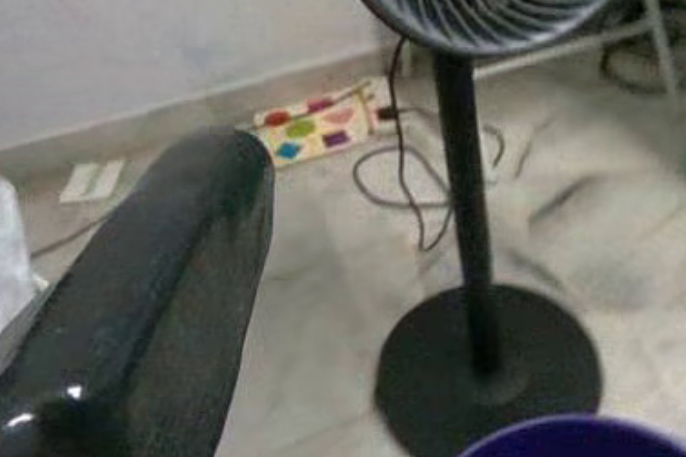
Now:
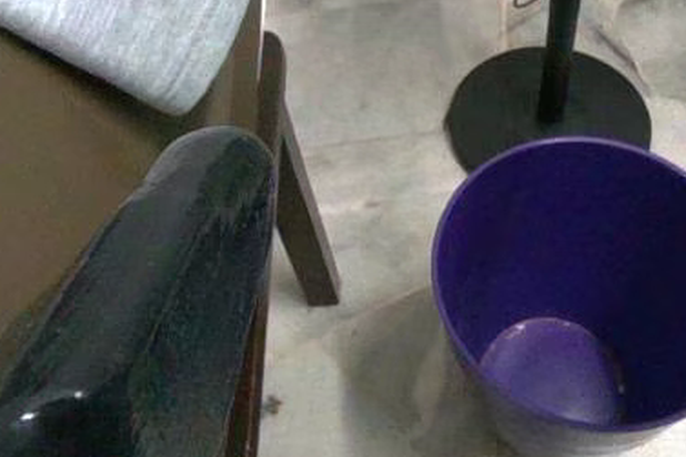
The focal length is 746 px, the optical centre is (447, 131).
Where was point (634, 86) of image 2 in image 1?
[565, 308]
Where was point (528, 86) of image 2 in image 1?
[456, 334]
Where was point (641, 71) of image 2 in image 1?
[568, 287]
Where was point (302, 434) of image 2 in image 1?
out of view
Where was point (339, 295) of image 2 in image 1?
out of view
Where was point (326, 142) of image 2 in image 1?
out of view
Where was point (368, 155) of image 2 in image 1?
out of view
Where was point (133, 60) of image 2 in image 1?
out of view
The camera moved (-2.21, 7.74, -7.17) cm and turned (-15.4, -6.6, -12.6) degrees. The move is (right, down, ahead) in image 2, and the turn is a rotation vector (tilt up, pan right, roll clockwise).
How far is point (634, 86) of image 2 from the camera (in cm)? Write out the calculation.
Same point in image 1: (565, 308)
Lens distortion: small
With the camera's turn undone = (565, 308) rotated by (15.4, 6.6, 12.6) degrees = (630, 138)
Parallax in y = 138 - 86 = 52 px
Pixels from centre = 138 - 131 = 7 px
Depth = (focal length * move down - pixels from centre * move ahead) / parallax = (746 * 7.74 - 7 * (-7.17)) / 52 = (5774.04 - (-50.19)) / 52 = 5824.23 / 52 = 112.0 cm
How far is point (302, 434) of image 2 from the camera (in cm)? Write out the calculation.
Same point in image 1: out of view, so can't triangulate
Estimated depth ~ 81.9 cm
